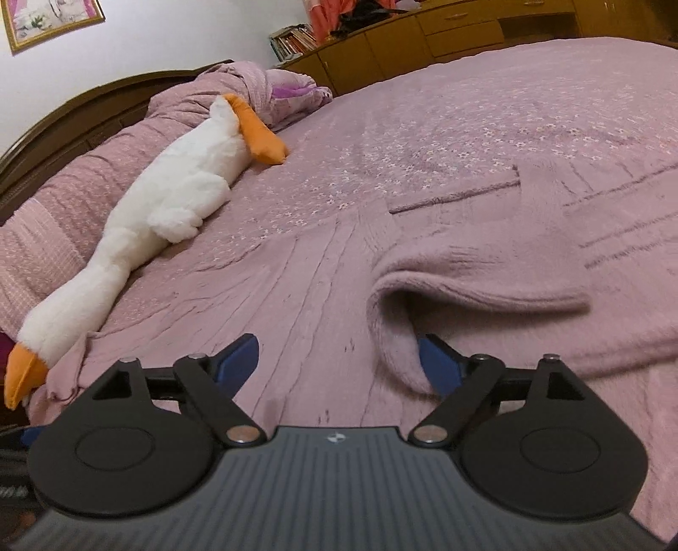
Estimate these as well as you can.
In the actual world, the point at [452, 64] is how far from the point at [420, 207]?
110.8 cm
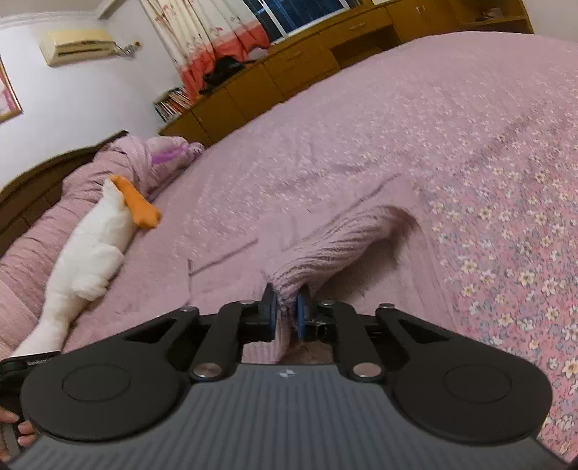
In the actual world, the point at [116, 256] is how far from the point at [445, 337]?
79.6 cm
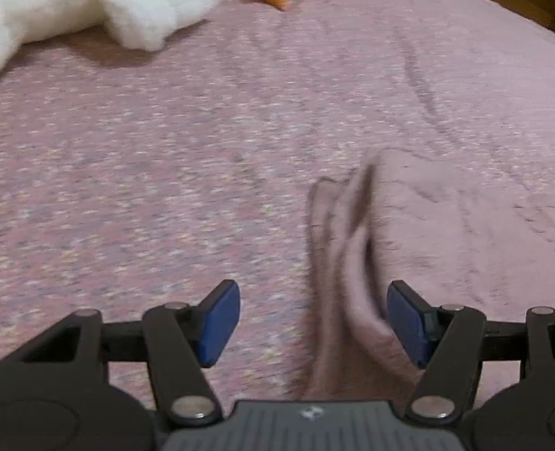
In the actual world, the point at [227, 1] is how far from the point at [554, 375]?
65.3 cm
